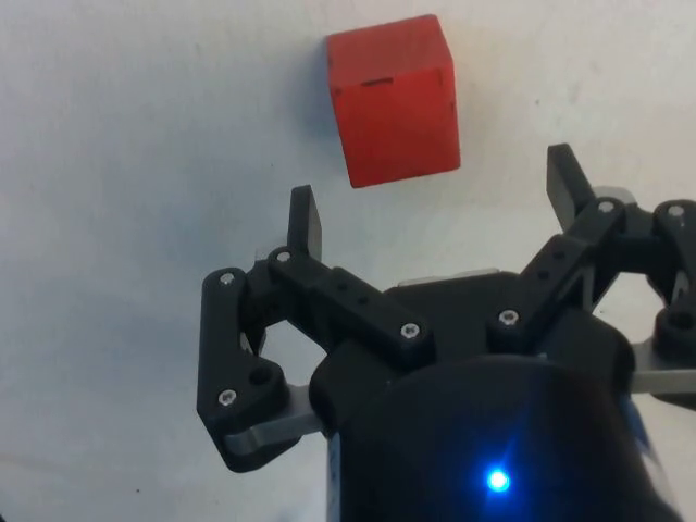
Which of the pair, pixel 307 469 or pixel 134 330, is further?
pixel 307 469

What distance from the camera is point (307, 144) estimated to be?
333 millimetres

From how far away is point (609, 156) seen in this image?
0.34 meters

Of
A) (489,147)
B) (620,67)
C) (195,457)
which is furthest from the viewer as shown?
(195,457)

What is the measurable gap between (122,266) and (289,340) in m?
0.11

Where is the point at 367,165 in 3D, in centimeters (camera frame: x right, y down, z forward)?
(0.7, -4.6, 28.3)

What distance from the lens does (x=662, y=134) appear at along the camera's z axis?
33.8 cm

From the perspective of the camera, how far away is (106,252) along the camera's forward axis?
37.6cm

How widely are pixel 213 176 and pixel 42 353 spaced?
0.606 ft

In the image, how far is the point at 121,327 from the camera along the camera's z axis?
418mm

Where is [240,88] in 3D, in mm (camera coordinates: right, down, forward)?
(-51, -87, 312)

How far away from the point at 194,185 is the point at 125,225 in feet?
0.16

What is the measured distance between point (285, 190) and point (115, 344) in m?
0.17

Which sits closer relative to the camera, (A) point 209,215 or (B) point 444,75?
(B) point 444,75

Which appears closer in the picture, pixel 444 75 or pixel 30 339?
pixel 444 75

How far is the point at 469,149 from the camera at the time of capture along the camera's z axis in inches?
13.35

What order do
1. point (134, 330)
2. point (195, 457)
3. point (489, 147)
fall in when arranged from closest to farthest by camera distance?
1. point (489, 147)
2. point (134, 330)
3. point (195, 457)

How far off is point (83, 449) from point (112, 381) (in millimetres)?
90

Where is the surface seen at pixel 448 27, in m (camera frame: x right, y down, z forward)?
(0.044, -0.109, 0.296)

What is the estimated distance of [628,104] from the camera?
32.6 cm

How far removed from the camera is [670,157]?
1.140 ft

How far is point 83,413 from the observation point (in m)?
0.48

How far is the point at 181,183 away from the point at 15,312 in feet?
0.48
